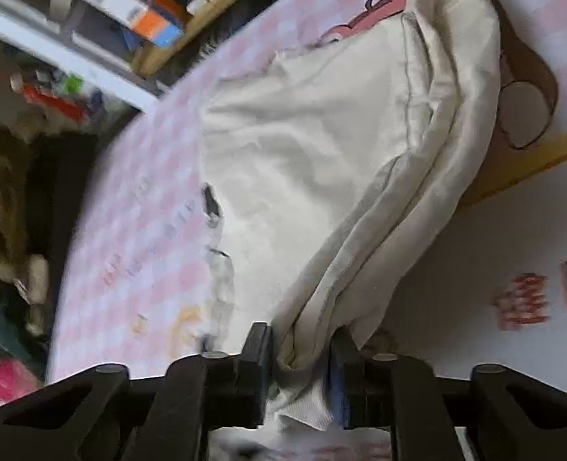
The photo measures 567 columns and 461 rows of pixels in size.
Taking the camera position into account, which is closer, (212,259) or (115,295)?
(212,259)

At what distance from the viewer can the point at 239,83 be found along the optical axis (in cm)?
40.9

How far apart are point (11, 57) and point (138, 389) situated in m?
1.079

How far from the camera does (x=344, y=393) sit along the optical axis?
0.092 metres

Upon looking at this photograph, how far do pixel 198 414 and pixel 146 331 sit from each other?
0.395 meters

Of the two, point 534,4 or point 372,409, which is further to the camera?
point 534,4

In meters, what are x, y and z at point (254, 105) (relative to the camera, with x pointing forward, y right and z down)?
(0.385, -0.024, -0.102)

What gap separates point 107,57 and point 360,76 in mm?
463

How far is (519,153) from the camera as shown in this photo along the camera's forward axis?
23.1cm

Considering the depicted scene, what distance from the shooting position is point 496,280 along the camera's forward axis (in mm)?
218

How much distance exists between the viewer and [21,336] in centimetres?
69.0

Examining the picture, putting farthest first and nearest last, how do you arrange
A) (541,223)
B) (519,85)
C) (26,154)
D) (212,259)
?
(26,154), (212,259), (519,85), (541,223)

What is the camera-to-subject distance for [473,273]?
8.99 inches

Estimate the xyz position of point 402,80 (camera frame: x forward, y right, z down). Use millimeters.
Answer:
(275, 71, -90)

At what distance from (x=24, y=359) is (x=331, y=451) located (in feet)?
2.151

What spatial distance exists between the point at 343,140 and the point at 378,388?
0.756ft

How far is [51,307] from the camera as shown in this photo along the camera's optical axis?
0.662 metres

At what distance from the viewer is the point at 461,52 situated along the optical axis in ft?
0.815

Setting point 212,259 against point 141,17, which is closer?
point 212,259

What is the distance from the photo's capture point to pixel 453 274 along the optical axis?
237 millimetres

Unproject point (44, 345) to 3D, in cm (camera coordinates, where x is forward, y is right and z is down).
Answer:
(69.4, -38.3, 18.5)

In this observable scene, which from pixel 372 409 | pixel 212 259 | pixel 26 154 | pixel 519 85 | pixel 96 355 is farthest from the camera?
pixel 26 154

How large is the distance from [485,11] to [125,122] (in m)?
0.608
